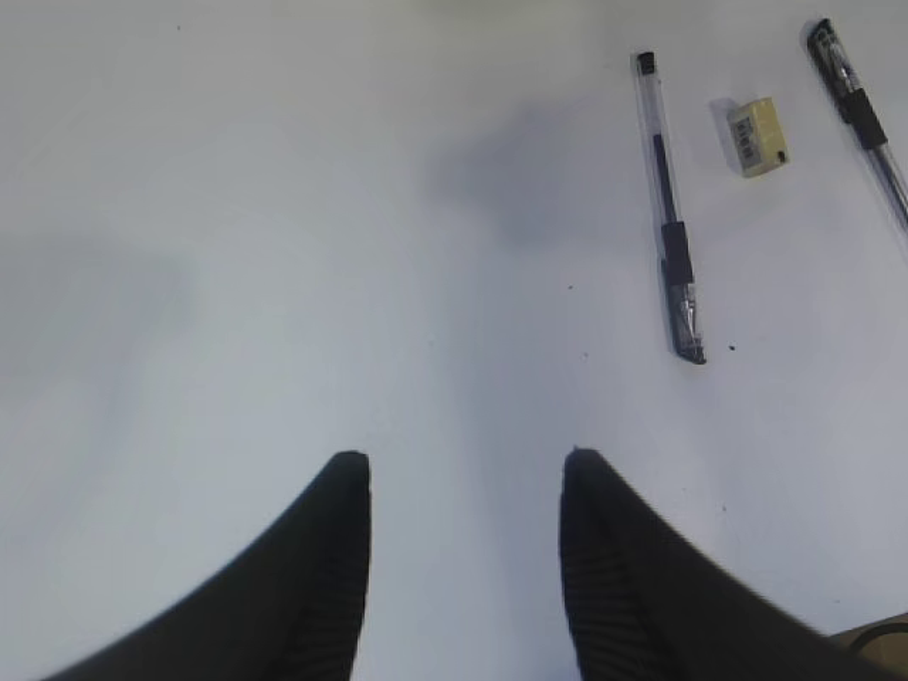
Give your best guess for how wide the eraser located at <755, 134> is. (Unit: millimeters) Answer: 24
